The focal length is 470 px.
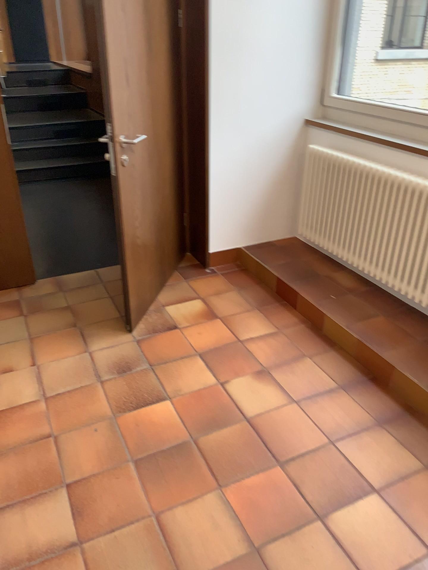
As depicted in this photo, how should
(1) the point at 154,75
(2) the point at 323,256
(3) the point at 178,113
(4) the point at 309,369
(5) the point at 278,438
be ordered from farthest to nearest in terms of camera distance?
1. (2) the point at 323,256
2. (3) the point at 178,113
3. (1) the point at 154,75
4. (4) the point at 309,369
5. (5) the point at 278,438

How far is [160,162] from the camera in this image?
9.11 feet

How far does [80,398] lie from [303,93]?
2.28m

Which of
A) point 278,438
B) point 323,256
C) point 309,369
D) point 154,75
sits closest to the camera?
point 278,438

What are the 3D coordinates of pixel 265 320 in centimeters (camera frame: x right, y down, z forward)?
(30, 24, 271)

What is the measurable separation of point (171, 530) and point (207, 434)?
1.43 ft

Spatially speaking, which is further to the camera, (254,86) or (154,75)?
(254,86)

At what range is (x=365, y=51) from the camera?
3049 millimetres

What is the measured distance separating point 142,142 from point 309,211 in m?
1.28

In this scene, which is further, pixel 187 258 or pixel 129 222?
pixel 187 258

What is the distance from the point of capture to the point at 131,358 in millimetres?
2371

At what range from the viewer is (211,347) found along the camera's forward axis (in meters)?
2.47

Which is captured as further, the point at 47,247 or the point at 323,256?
the point at 47,247

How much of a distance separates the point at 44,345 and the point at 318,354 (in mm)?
1417

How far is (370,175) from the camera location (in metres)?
2.54

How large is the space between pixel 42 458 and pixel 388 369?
151 cm

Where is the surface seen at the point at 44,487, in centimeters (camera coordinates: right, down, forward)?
(-60, 74, 169)

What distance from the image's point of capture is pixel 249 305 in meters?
2.86

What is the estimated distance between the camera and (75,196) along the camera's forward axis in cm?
467

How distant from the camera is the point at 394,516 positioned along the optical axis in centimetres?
161

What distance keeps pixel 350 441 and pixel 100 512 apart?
0.99 metres

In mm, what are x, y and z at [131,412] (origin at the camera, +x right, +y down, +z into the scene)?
(-350, 571, 2033)

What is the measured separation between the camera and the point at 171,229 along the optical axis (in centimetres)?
311
